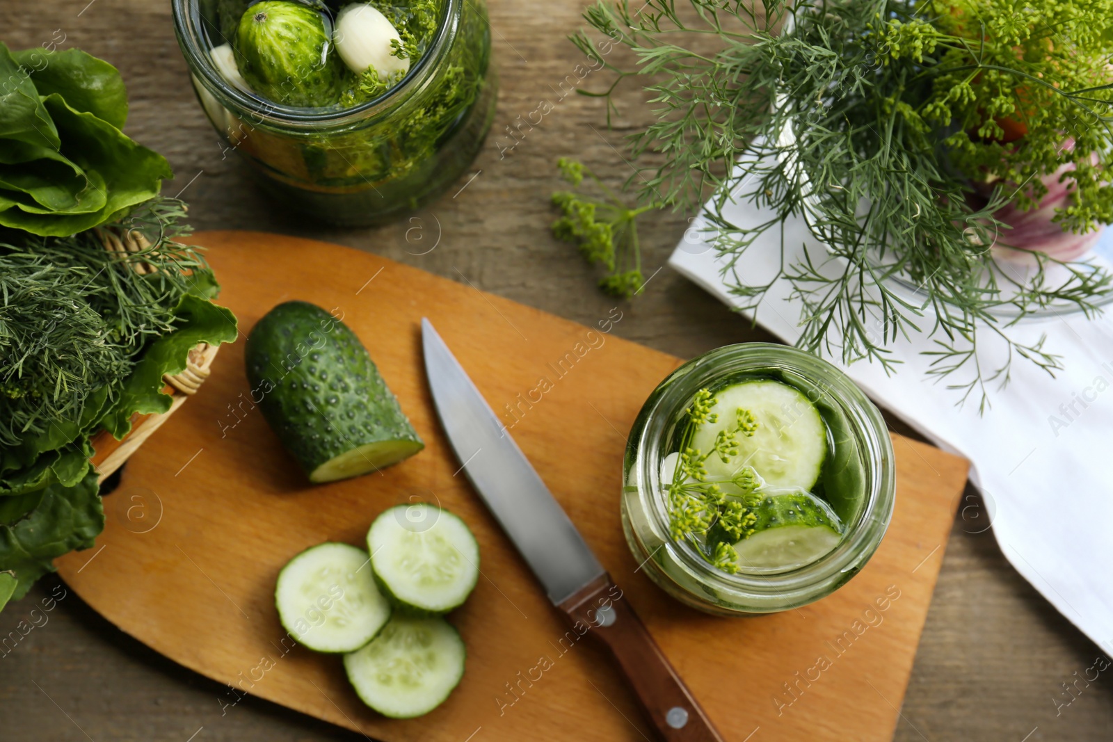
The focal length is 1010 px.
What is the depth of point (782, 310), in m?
0.40
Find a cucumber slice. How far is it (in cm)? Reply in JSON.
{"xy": [773, 436], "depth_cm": 31.9}
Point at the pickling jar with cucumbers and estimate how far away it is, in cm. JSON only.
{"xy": [757, 480], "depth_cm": 31.3}
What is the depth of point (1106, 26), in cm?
29.2
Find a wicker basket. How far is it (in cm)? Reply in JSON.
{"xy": [172, 387], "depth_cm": 34.6}
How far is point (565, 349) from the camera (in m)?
0.40
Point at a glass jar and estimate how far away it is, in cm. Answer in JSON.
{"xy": [767, 581], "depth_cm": 31.7}
